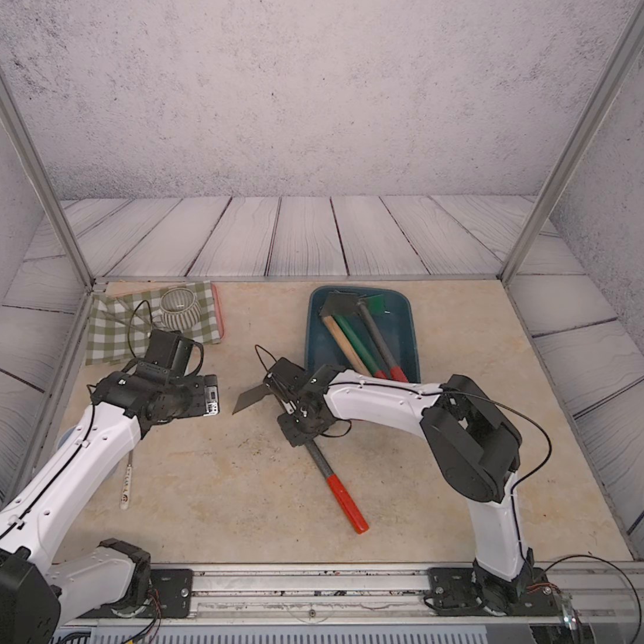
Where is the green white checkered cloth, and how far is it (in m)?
(120, 321), 1.126 m
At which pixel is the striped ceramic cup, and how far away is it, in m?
(180, 310), 1.062 m
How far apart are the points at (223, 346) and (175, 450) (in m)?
0.278
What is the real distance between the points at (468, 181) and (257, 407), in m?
0.725
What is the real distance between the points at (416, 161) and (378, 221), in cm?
17.8
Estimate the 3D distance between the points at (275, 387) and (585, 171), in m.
0.820
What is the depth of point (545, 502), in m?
0.849
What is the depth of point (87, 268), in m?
1.236
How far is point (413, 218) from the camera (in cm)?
113.2
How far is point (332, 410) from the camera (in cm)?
67.6
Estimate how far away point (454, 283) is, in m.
1.234
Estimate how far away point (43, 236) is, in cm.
105.9
